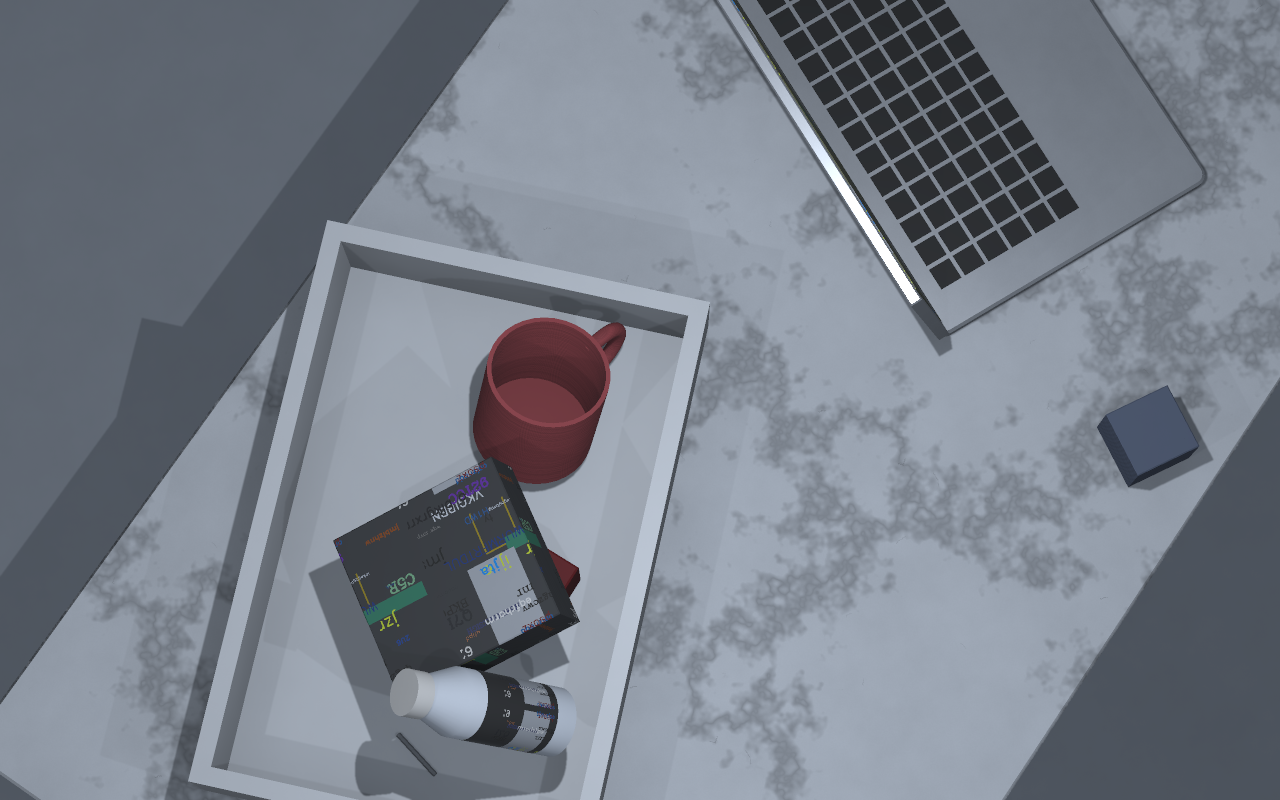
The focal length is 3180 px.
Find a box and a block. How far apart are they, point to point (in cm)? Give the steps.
Box: at (457, 575), depth ≈ 202.4 cm
Block: at (1147, 436), depth ≈ 210.8 cm
Offset in the image plane ≈ 46.1 cm
Depth offset = 210.8 − 202.4 = 8.4 cm
Straight-line distance = √(offset in the image plane² + depth offset²) = √(46.1² + 8.4²) = 46.9 cm
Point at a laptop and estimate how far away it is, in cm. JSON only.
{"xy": [971, 135], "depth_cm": 218.4}
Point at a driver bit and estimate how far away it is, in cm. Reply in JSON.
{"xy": [416, 754], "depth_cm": 210.8}
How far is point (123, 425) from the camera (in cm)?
299.9
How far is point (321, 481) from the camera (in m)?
2.148
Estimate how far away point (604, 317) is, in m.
2.157
